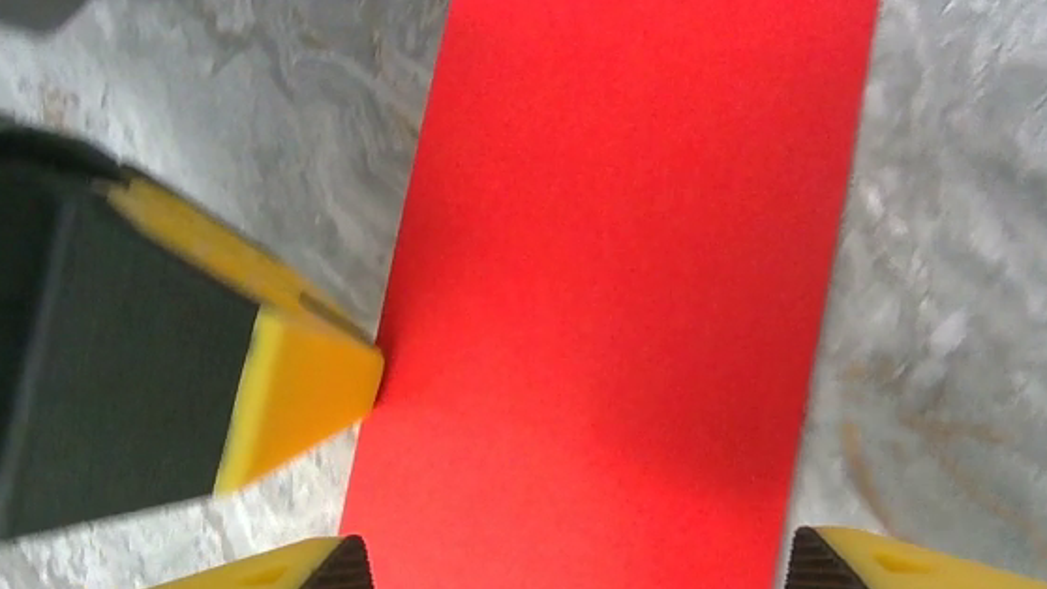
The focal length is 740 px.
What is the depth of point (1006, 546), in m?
0.136
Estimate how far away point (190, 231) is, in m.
0.139
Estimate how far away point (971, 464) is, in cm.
14.1
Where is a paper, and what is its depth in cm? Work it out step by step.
Pixel: (627, 252)
Endpoints: (386, 295), (809, 372)
Size in pixels = sqrt((809 - 386)^2 + (372 - 295)^2) = 430 px
Physical size: about 9.6 cm
Distance from the camera = focal length * physical size / size in pixels = 740 * 9.6 / 430 = 16.5 cm
